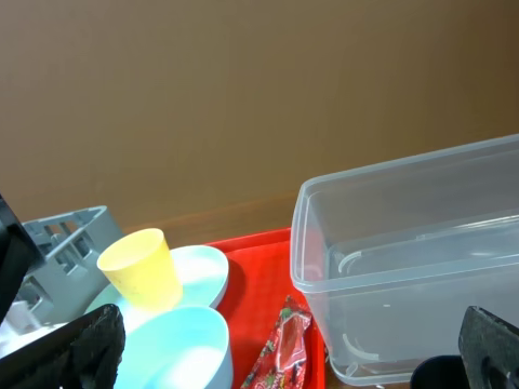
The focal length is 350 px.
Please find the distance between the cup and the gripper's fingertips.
Something like 31.5 centimeters.
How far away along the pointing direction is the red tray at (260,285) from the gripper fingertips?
26.0 centimeters in the pointing direction.
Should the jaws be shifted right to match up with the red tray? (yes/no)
No.
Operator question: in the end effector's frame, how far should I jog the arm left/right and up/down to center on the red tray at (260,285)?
Move 3.9 centimeters left and 20.0 centimeters down.
